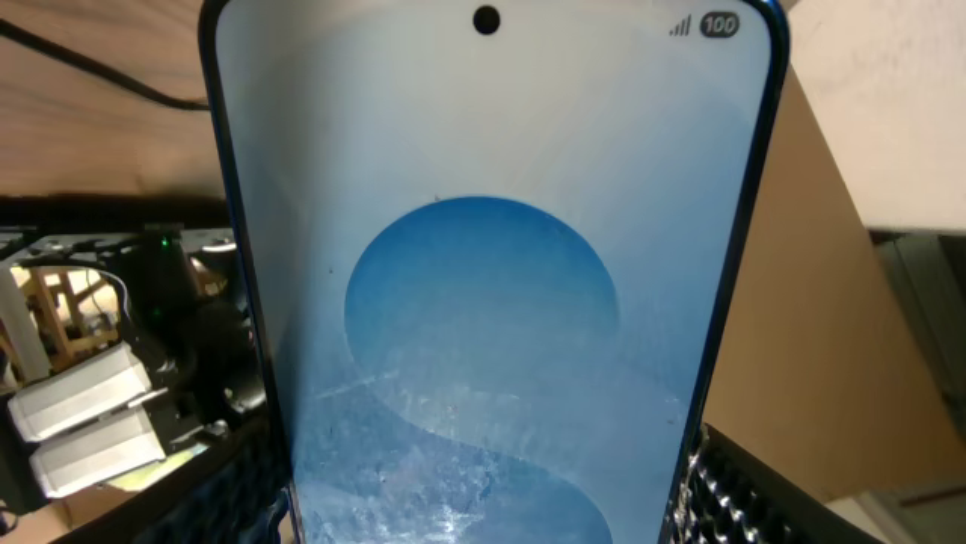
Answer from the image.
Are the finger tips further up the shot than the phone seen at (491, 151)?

no

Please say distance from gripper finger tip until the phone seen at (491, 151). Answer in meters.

0.057 meters

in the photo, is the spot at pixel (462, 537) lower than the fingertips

yes

